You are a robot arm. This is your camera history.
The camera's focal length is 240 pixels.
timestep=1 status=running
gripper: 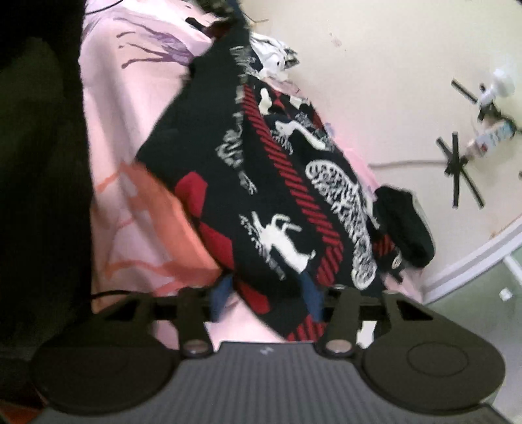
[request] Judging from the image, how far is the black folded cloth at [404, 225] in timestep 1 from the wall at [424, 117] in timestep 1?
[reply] 0.372 metres
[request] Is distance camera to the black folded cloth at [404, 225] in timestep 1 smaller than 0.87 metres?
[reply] Yep
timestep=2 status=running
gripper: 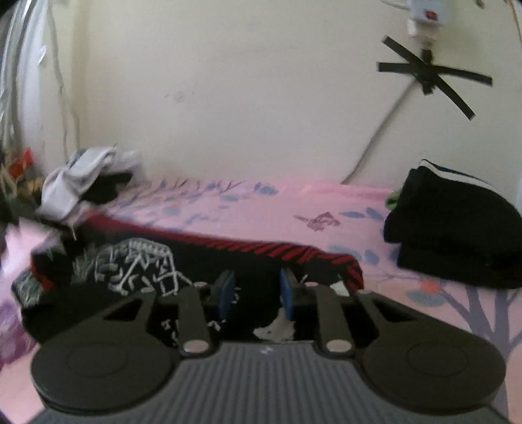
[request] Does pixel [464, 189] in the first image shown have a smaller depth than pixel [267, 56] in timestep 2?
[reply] Nope
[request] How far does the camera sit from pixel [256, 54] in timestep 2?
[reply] 0.391 metres
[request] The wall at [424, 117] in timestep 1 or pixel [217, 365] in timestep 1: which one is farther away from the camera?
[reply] The wall at [424, 117] in timestep 1
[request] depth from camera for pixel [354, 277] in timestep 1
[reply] 0.228 metres
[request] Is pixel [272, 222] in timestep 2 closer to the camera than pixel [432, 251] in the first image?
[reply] Yep
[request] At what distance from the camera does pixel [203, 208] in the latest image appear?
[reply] 0.409 metres
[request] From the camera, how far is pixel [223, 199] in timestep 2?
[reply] 0.453 metres
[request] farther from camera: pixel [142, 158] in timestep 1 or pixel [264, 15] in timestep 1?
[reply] Pixel [264, 15] in timestep 1
